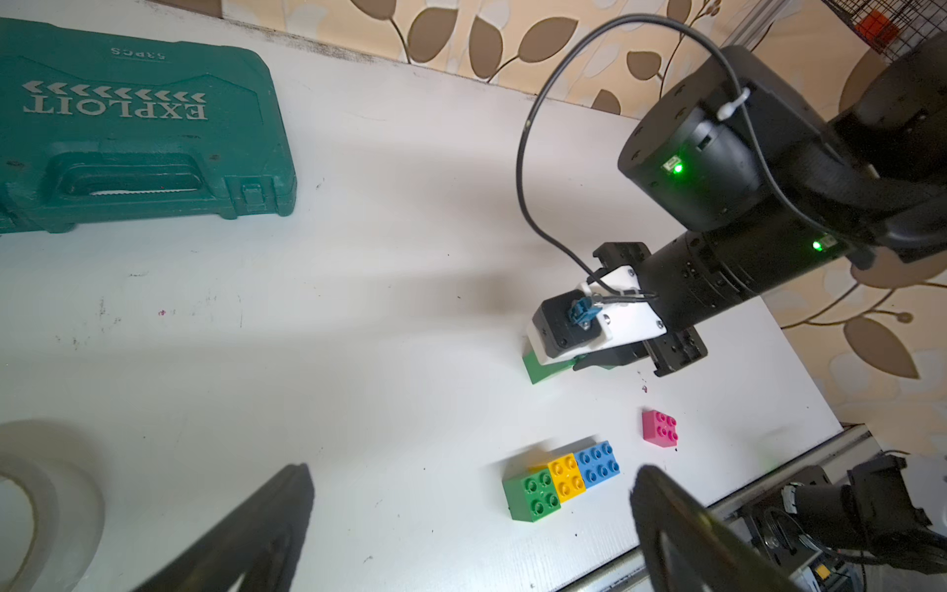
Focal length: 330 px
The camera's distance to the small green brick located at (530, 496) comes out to 28.3 centimeters.
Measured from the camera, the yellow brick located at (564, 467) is 30.3 centimeters away.
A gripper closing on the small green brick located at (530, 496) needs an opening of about 4.5 centimeters.
